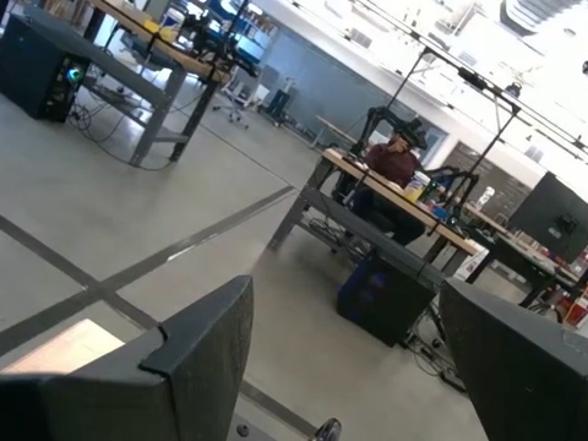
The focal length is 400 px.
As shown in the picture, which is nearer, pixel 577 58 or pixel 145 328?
pixel 145 328

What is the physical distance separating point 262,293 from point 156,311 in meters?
0.715

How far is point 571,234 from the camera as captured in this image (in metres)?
2.688

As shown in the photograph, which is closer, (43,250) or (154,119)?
(43,250)

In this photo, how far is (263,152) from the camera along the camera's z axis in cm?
460.9

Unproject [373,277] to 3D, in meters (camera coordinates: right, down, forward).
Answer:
(0.519, 0.374, 2.578)

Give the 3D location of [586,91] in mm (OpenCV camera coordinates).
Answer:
(3028, -1340, 3951)

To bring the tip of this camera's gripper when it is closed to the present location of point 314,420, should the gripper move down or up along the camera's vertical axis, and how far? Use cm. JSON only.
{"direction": "down", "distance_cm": 81.1}

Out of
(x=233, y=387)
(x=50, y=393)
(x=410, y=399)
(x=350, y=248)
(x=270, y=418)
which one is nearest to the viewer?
(x=50, y=393)

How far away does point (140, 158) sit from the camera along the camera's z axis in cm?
305.9

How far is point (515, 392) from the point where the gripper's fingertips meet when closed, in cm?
4.7

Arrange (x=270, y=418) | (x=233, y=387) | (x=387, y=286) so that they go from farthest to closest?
1. (x=387, y=286)
2. (x=270, y=418)
3. (x=233, y=387)

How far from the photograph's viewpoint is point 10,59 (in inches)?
110.18

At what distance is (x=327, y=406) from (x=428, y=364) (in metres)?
1.062

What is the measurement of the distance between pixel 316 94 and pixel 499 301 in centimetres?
484.6

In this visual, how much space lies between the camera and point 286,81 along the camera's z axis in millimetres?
4777

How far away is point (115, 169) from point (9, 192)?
0.858 metres

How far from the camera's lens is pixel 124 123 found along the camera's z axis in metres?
3.596

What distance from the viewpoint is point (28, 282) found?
5.102ft

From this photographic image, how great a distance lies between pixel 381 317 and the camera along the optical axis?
102.80 inches

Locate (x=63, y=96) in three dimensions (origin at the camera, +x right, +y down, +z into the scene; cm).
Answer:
(-162.1, -87.3, 285.1)

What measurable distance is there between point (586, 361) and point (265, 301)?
88.48 inches

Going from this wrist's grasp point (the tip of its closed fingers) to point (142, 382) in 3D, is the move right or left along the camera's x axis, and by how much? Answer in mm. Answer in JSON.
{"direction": "left", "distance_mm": 35}

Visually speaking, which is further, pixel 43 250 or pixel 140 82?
pixel 140 82

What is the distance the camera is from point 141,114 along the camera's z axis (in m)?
3.217

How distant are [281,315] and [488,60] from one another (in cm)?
381.8

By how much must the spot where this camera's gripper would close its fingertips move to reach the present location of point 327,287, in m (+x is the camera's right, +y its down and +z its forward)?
(0.226, 0.454, 2.701)
